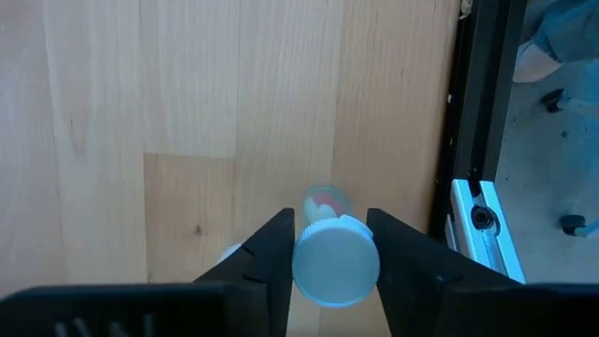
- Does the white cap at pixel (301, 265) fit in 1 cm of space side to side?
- no
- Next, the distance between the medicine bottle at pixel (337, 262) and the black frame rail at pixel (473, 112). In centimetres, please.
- 10.3 cm
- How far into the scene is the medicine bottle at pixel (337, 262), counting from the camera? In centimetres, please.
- 8.6 cm
